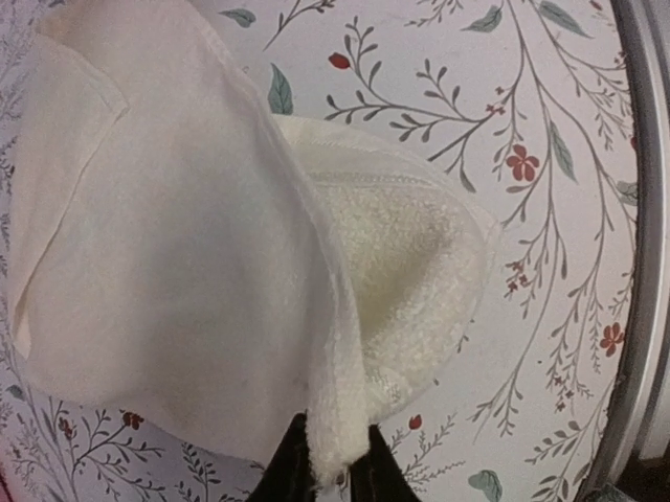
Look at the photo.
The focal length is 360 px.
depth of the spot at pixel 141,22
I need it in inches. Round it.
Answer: 7 in
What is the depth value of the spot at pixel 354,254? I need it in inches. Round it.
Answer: 6 in
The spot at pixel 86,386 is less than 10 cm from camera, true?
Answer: No
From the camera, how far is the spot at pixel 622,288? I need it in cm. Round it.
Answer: 13 cm
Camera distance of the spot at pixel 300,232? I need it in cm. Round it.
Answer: 15 cm
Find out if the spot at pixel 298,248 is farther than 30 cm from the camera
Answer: No
